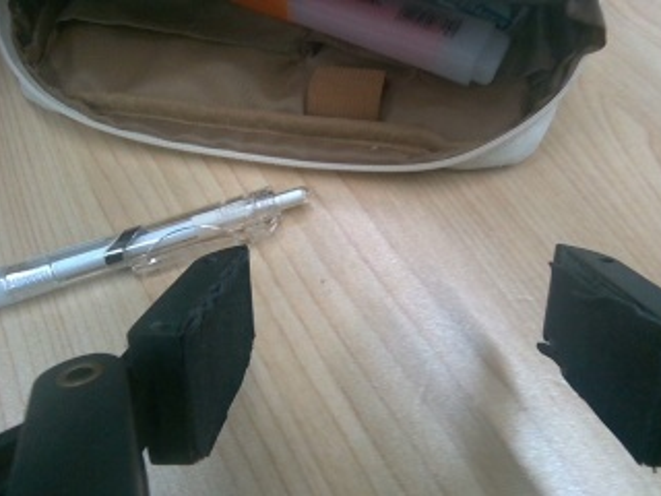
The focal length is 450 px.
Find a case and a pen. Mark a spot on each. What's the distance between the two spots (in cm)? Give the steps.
Case: pixel (180, 75), depth ≈ 17.1 cm
Pen: pixel (238, 222), depth ≈ 15.1 cm
Offset in the image plane ≈ 6.4 cm
Depth offset = 17.1 − 15.1 = 2.0 cm
Straight-line distance = √(offset in the image plane² + depth offset²) = √(6.4² + 2.0²) = 6.7 cm
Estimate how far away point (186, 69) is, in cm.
17.2
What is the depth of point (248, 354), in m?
0.093
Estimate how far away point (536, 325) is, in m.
0.133
